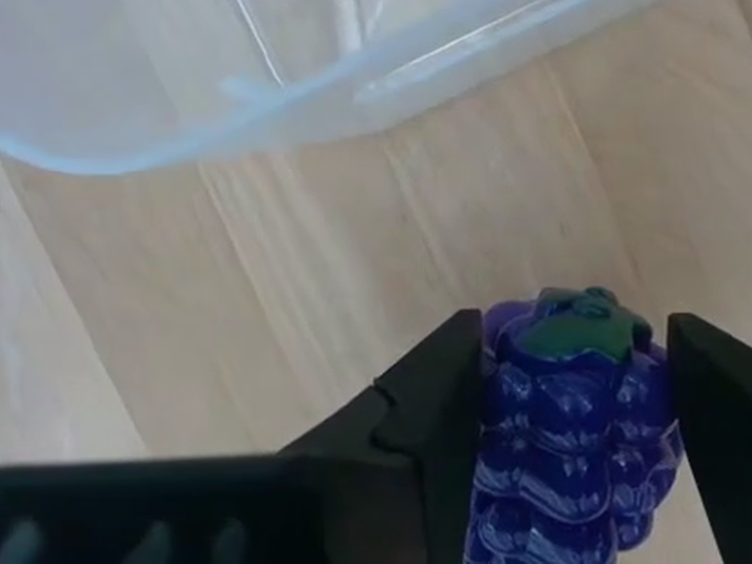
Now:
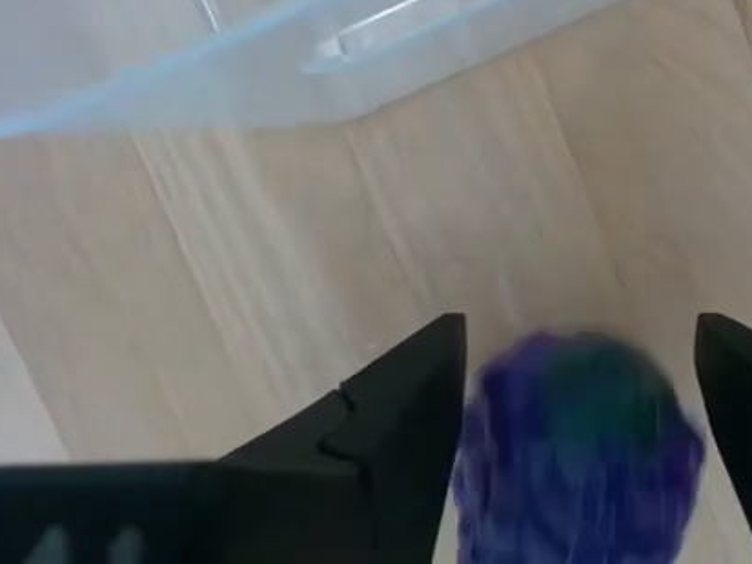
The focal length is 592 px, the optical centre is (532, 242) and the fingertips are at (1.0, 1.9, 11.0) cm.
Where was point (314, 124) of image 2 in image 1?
[353, 136]
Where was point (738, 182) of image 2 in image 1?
[746, 178]
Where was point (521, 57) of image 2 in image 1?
[542, 65]
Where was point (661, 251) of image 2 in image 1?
[673, 242]
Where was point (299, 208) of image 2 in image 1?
[341, 213]
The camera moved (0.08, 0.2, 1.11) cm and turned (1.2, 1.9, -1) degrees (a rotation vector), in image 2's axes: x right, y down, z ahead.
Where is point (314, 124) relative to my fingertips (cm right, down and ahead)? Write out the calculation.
Same point in image 1: (353, 136)
Lens distortion: small
With the camera's turn undone = (353, 136) rotated by (-1.2, -1.9, 1) degrees = (334, 144)
Disparity in x = 334 - 314 = 20 px
Pixels from centre = 334 - 532 = -198 px
Depth = (focal length * move right - pixels from centre * move ahead) / disparity = (592 * 0.08 - (-198) * 1.11) / 20 = (47.36 - (-219.78)) / 20 = 267.14 / 20 = 13.4 cm
Right of the camera = (x - centre x) * depth / focal length = (314 - 532) * 13.4 / 592 = -4.9 cm
Down from the camera = (y - centre y) * depth / focal length = (124 - 242) * 13.4 / 592 = -2.7 cm
From the fingertips = (right, down, depth) - fingertips = (-4.9, -2.7, 13.4) - (1.0, 1.9, 11.0) = (-5.9, -4.6, 2.4) cm
Is that point where the fingertips would close? no
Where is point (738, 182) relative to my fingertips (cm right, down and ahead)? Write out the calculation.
Same point in image 1: (746, 178)
Lens distortion: small, but the parallax is too slight for a reliable depth
Depth by eye: about 13.2 cm
Right of the camera = (x - centre x) * depth / focal length = (738 - 532) * 13.2 / 592 = 4.6 cm
Down from the camera = (y - centre y) * depth / focal length = (182 - 242) * 13.2 / 592 = -1.3 cm
From the fingertips = (right, down, depth) - fingertips = (4.6, -1.3, 13.2) - (1.0, 1.9, 11.0) = (3.6, -3.2, 2.2) cm
Is that point where the fingertips would close? no
